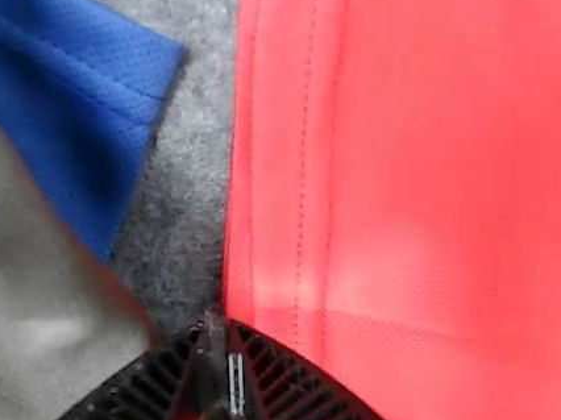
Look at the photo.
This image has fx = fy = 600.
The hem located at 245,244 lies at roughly one hundred thirty-nine millimetres from the camera.
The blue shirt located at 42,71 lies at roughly one hundred twenty millimetres from the camera.
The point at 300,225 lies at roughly one hundred thirty-eight millimetres from the camera.
